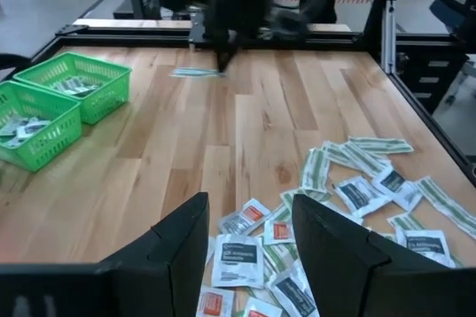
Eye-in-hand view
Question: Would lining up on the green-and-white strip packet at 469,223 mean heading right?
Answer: yes

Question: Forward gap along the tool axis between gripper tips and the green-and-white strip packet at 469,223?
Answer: 19.5 centimetres

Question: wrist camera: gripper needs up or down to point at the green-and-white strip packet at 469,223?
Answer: down

